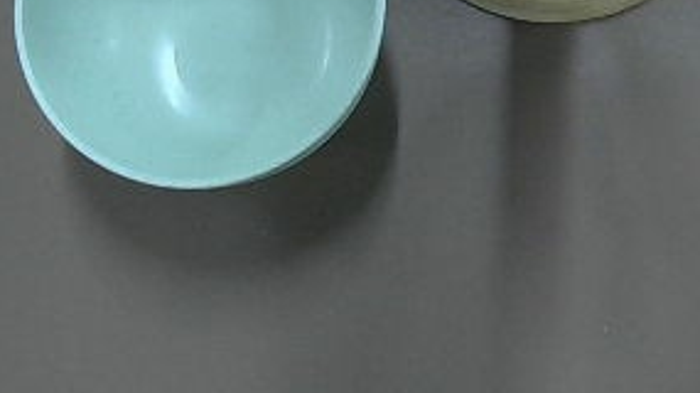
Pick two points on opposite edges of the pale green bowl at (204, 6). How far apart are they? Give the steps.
Physical size ≈ 13.3 cm
Opposite edges: (15, 6), (384, 6)
Size in the image = 384 − 15 = 369 px
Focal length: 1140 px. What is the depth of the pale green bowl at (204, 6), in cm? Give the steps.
Distance from the camera = focal length × physical size / size in the image = 1140 × 13.3 / 369 = 41.1 cm
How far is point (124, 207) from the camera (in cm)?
45.7
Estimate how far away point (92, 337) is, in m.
0.453
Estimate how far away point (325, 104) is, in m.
0.431
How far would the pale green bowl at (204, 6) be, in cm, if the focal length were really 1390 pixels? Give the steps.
Distance from the camera = focal length × physical size / size in the image = 1390 × 13.3 / 369 = 50.1 cm
